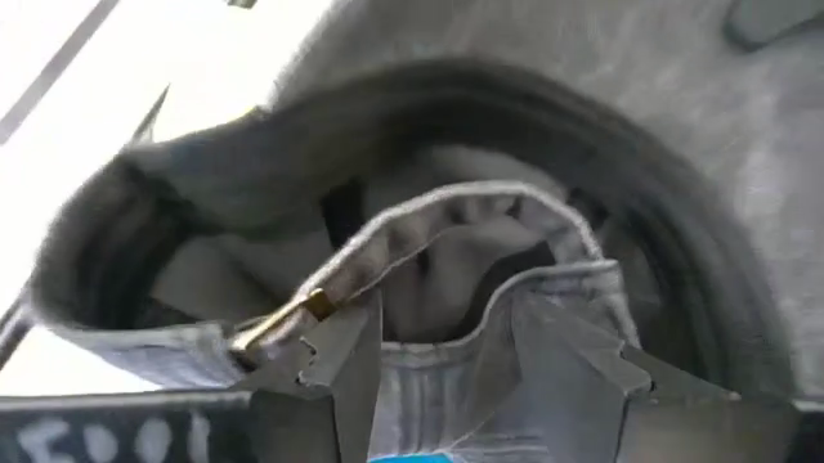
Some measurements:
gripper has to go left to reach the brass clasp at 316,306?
yes
